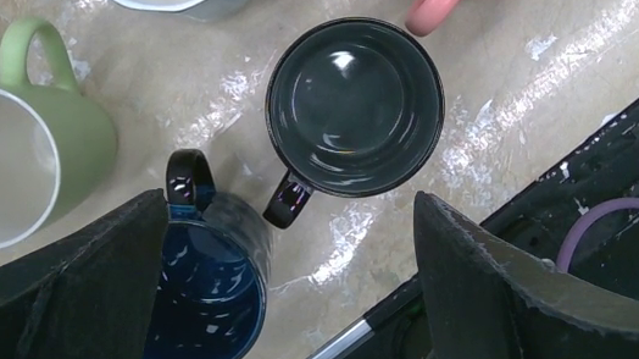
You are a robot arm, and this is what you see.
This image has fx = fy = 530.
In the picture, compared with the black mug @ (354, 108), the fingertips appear lower.
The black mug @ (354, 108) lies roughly 197 millimeters from the fingertips.
